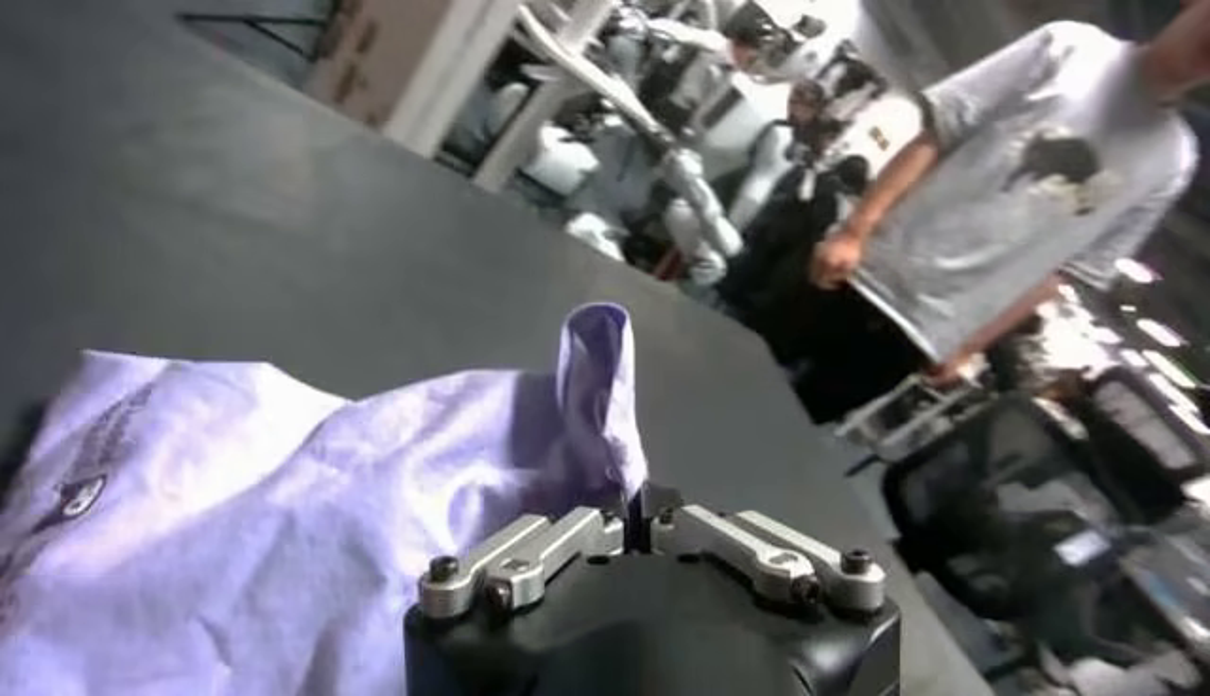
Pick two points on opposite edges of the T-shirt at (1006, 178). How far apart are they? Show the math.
Real size ~ 44.9 cm
Endpoints: (951, 76), (1056, 269)
Apparent size = sqrt((1056 - 951)**2 + (269 - 76)**2) = 220 px
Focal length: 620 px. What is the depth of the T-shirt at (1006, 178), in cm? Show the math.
Distance = focal length * real size / apparent size = 620 * 44.9 / 220 = 126.5 cm
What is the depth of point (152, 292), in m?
0.29
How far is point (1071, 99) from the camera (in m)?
1.17
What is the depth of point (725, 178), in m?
2.09
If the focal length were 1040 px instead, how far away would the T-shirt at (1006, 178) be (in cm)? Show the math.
Distance = focal length * real size / apparent size = 1040 * 44.9 / 220 = 212.3 cm
